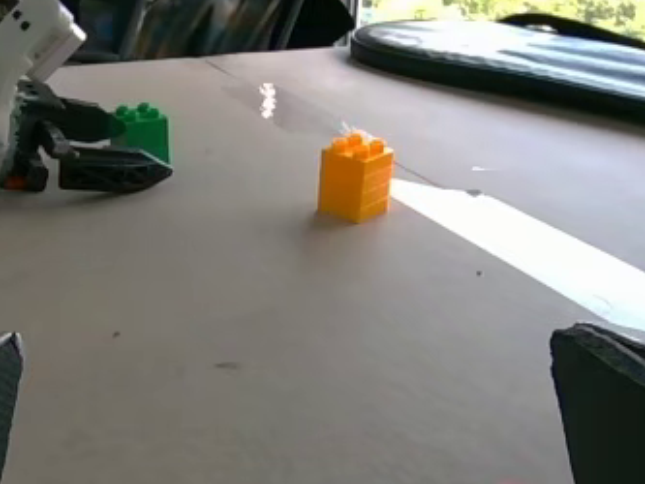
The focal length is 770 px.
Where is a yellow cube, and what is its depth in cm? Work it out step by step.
Position in the image: (359, 163)
Endpoints: (351, 219), (360, 134)
Size in pixels = √((360 − 351)² + (219 − 134)²) = 85 px
Actual size ≈ 5.0 cm
Distance from the camera = focal length × actual size / size in pixels = 770 × 5.0 / 85 = 45.3 cm
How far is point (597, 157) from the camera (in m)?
0.569
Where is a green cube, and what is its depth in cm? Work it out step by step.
Position in the image: (144, 122)
Endpoints: (141, 150), (144, 104)
Size in pixels = √((144 − 141)² + (150 − 104)²) = 46 px
Actual size ≈ 2.9 cm
Distance from the camera = focal length × actual size / size in pixels = 770 × 2.9 / 46 = 48.5 cm
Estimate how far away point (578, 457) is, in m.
0.093
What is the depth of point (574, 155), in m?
0.567
